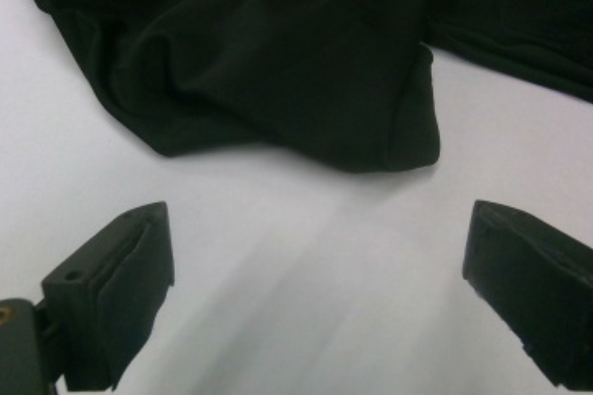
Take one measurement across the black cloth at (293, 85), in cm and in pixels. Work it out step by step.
True size ≈ 16.9 cm
Endpoints: (93, 85), (430, 85)
Size in pixels = 430 − 93 = 337 px
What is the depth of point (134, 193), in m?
0.157
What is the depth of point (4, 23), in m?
0.211
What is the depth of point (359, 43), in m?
0.164
